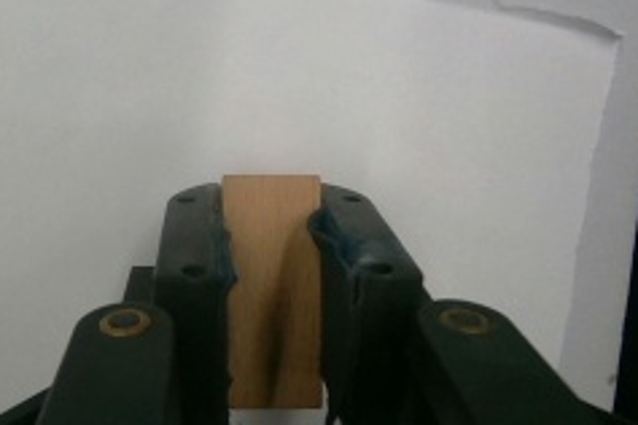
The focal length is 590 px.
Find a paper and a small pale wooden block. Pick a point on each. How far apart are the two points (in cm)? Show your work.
Paper: pixel (55, 84), depth ~ 10.9 cm
Small pale wooden block: pixel (270, 203), depth ~ 9.8 cm
Difference across the image ~ 4.6 cm
Depth difference = 10.9 - 9.8 = 1.1 cm
Total distance = sqrt(difference across the image**2 + depth difference**2) = sqrt(4.6**2 + 1.1**2) = 4.7 cm
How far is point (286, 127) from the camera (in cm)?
11.1
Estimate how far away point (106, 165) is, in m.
0.11
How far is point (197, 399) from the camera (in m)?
0.09
